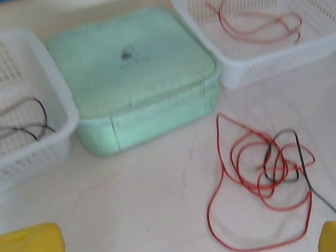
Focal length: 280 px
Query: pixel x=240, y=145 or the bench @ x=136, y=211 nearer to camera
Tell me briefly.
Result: The bench @ x=136, y=211.
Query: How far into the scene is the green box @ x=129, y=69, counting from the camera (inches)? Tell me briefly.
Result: Maybe 17.9 in.
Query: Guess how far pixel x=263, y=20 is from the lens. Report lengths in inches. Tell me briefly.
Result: 26.5 in or so.
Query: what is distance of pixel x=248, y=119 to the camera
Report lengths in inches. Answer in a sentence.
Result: The camera is 19.9 in from pixel x=248, y=119.
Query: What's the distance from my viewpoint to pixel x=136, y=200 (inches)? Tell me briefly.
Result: 16.5 in from the camera.
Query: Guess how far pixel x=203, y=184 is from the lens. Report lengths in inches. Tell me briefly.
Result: Around 17.0 in.
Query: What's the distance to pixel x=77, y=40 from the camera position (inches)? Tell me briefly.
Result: Close to 19.7 in.
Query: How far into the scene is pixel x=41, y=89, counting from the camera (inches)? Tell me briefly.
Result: Roughly 20.1 in from the viewpoint.
